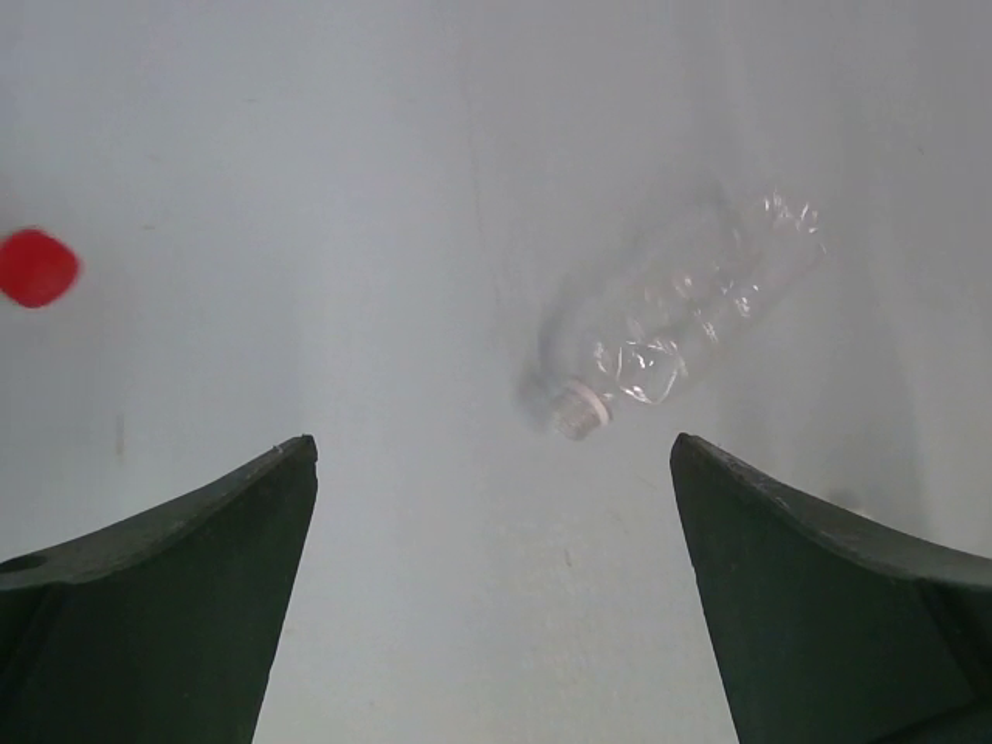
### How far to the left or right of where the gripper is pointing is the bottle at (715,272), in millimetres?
right 146

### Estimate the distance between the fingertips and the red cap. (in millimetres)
238

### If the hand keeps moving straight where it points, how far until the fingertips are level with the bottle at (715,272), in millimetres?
229

